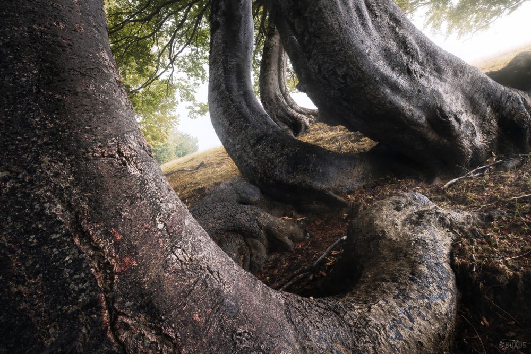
In this image, the depth of the gnarled tree root seen at x=244, y=224 is roughly 6.4 ft.
The distance between the lens and the fallen branch seen at x=306, y=268 is 5.7 ft.
The estimated depth of the spot at pixel x=20, y=48 from the camera is 3.4 ft.
Measured from the camera, the spot at pixel x=137, y=218 is 3.5 ft away.
When the spot at pixel x=78, y=243 and the spot at pixel x=320, y=60 are compared by camera distance, the farther is the spot at pixel x=320, y=60.
Measured in 3D, the distance from the gnarled tree root seen at x=244, y=224 to the fallen branch seen at x=306, y=268 is 1.7 ft.
The spot at pixel x=320, y=60 and the spot at pixel x=78, y=243 sit about 5.7 ft from each other.
Measured in 3D, the distance from the spot at pixel x=137, y=218 to the spot at pixel x=20, y=48 is 2.5 ft.
